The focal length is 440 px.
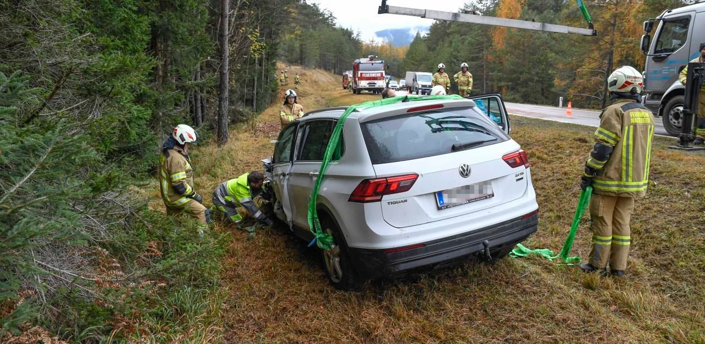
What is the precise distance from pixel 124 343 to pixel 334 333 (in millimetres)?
1497

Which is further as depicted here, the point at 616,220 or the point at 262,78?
the point at 262,78

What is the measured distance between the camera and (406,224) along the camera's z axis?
3.38 metres

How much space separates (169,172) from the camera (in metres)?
5.30

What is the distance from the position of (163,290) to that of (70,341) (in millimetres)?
961

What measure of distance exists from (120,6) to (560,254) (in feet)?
25.6

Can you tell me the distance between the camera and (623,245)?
13.9 feet

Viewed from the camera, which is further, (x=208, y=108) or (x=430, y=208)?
(x=208, y=108)

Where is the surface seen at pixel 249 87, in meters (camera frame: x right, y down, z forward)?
(-6.42, -5.31, 27.44)

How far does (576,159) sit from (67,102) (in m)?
7.58

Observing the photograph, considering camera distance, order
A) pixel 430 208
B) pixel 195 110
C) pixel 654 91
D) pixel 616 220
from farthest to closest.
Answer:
pixel 195 110 > pixel 654 91 > pixel 616 220 > pixel 430 208

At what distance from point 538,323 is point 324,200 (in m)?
2.01

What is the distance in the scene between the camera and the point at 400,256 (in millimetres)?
3344

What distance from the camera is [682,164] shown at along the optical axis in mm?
6652

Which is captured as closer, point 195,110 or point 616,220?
point 616,220

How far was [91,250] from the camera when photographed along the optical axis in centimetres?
346

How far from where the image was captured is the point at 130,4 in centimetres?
762

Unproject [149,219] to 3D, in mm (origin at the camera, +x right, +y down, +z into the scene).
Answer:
(-1903, 449, 4113)

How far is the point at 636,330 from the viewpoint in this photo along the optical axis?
3283 millimetres

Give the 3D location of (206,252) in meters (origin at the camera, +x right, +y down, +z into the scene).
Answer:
(-1.29, 0.71, 3.86)

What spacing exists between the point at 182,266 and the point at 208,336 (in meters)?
0.67

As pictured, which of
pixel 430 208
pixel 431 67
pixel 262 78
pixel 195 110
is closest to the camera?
pixel 430 208

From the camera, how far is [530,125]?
1184cm
